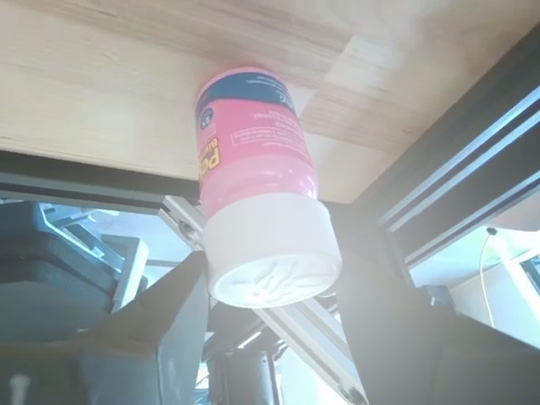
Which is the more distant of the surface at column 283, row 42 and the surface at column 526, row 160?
The surface at column 526, row 160
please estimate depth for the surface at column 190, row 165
About 180 millimeters
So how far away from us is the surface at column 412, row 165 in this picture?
About 188 millimeters
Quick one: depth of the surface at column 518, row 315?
About 2615 millimeters
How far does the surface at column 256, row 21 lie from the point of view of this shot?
About 122 millimeters
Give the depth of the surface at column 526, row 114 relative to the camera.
About 155 millimeters
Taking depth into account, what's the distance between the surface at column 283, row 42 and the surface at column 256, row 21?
About 13 millimeters
